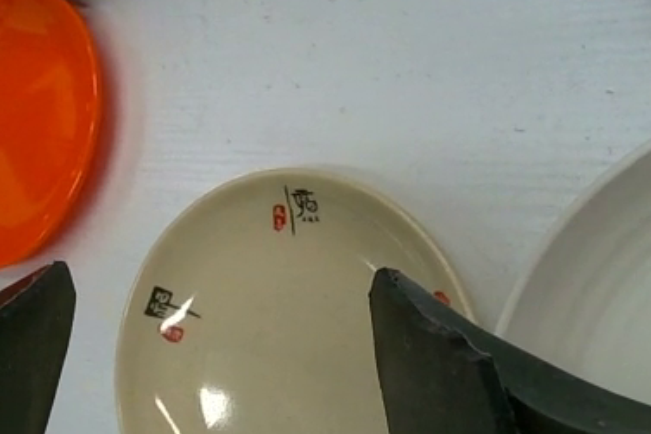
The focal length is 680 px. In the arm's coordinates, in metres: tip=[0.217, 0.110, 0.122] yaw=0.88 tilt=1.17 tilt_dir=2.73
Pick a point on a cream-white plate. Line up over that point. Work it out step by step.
Cream-white plate: pixel (254, 421)
Spot straight below the gripper: (397, 306)
Error right in the image ~ -0.057 m
Error up in the image ~ -0.042 m
Image right, in the arm's axes = (cos(yaw), sin(yaw)) = (cos(0.88), sin(0.88)) = (0.637, 0.771)
Image up, in the arm's axes = (-sin(yaw), cos(yaw)) = (-0.771, 0.637)
Move = error right * image right + error up * image up = -0.057 * (0.637, 0.771) + (-0.042) * (-0.771, 0.637) = (-0.004, -0.071) m
Goal = tip + move = (0.217, 0.110) + (-0.004, -0.071) = (0.213, 0.039) m
Length of the move = sqrt((-0.004)**2 + (-0.071)**2) = 0.071 m
Lined up before moving (within 0.02 m)? 0.071 >= 0.02, so no
